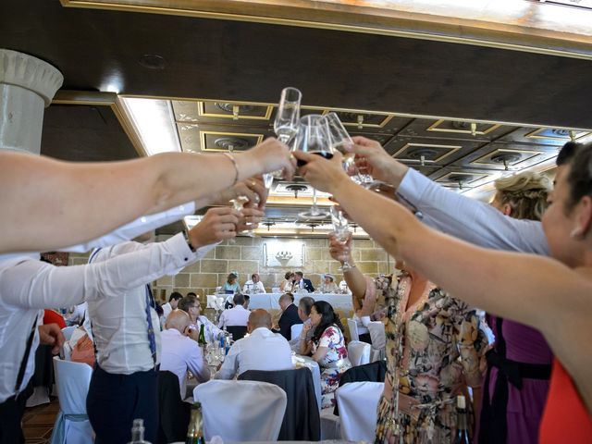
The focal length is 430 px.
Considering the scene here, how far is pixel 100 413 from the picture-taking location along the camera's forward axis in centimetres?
214

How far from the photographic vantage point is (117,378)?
7.13 ft

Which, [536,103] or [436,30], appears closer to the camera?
[436,30]

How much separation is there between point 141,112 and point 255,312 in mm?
2926

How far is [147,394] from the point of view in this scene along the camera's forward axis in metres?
2.24

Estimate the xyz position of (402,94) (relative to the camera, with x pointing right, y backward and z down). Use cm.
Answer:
(101, -404, -120)

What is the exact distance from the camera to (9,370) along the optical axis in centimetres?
163

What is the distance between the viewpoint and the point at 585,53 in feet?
10.9

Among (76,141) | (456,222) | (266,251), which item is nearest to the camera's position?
(456,222)

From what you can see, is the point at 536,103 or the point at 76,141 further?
the point at 76,141

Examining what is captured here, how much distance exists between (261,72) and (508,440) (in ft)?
10.3

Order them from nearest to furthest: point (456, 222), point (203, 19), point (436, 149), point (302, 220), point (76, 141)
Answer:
point (456, 222), point (203, 19), point (76, 141), point (436, 149), point (302, 220)

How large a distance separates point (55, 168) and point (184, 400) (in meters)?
2.93

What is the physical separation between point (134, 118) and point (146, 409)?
378 centimetres

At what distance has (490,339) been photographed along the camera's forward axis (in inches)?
155

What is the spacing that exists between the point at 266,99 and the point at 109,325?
269 cm

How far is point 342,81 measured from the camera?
3789mm

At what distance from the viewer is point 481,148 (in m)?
6.52

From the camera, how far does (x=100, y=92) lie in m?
4.00

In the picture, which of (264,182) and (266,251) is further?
(266,251)

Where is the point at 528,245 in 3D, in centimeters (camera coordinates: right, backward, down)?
(64, -118, 7)

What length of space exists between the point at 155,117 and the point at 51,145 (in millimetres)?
1348

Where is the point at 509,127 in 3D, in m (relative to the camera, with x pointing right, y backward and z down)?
(2.82, -5.66, -1.26)
